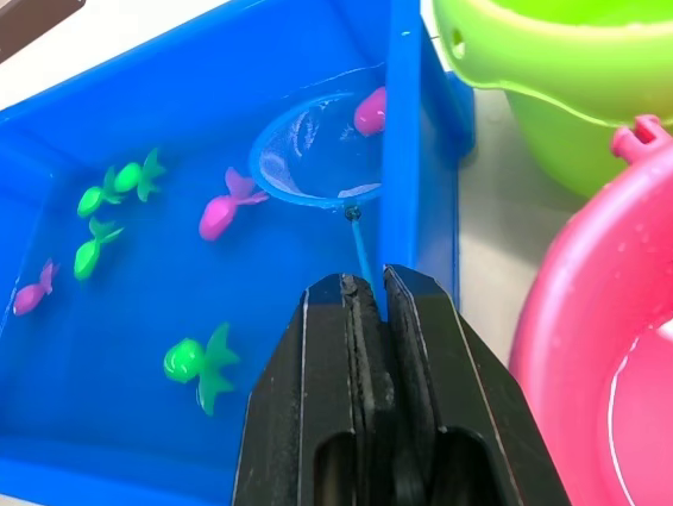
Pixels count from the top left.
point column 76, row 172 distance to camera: 32 cm
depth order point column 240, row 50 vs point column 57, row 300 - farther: point column 57, row 300
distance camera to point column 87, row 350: 26 cm
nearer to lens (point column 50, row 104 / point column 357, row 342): point column 357, row 342
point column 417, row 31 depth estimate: 15 cm
